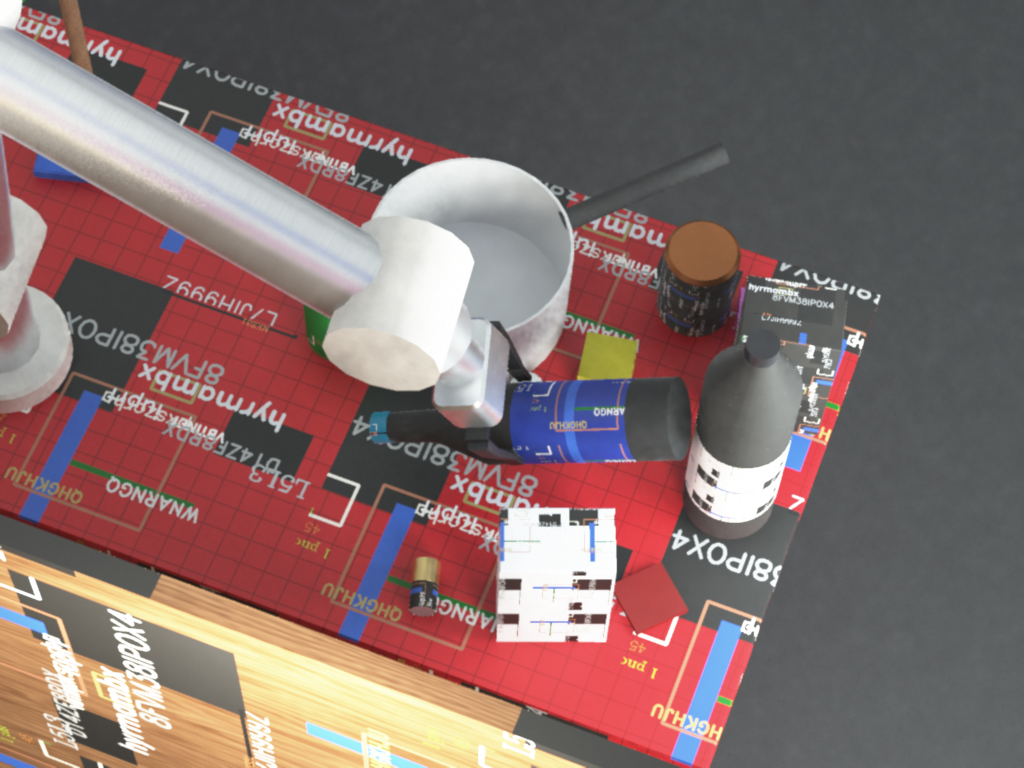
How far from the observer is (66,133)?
200.8 cm

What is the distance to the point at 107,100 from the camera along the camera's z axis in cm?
201.7

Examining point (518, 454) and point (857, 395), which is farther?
point (857, 395)

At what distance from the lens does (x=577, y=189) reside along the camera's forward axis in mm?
3317

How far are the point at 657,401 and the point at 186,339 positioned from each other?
1.696ft

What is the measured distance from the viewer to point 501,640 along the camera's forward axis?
2.375 metres

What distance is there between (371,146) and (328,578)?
485mm

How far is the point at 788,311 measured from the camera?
234.8 centimetres

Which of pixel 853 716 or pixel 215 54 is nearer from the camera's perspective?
pixel 853 716

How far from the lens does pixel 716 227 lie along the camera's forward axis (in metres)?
2.463

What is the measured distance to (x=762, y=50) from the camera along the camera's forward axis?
11.238 feet

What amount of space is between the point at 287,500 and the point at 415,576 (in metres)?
0.154

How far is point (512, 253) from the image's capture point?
2.568m

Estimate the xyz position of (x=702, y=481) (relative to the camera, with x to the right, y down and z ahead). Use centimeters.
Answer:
(17.6, 9.0, 235.4)

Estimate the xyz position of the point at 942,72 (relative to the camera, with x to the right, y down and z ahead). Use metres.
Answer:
(0.578, -0.418, 3.415)

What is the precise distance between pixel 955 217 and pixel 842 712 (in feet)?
2.322

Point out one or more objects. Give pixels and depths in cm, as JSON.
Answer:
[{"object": "bottle", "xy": [566, 422], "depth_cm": 230.3}, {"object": "battery", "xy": [424, 586], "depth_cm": 237.4}]

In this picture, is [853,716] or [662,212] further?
[662,212]
